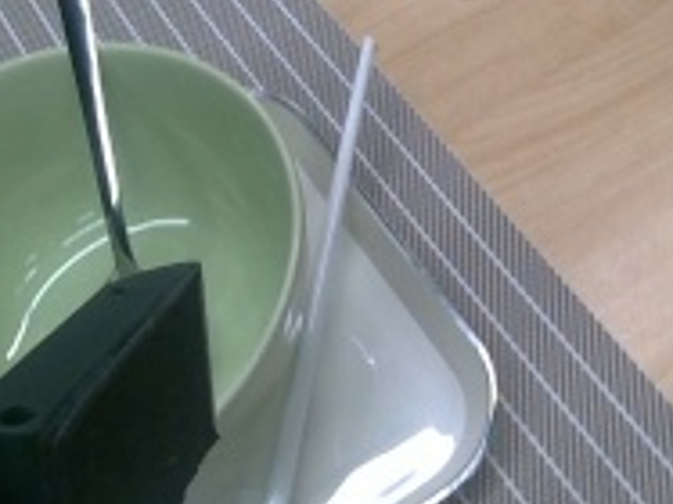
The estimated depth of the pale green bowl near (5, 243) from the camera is 23.6 cm.
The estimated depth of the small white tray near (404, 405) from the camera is 22.3 cm.
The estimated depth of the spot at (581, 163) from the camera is 25.0 cm.
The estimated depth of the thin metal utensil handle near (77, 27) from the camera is 21.1 cm.
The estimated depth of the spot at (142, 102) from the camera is 22.2 cm.
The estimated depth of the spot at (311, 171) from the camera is 26.5 cm.
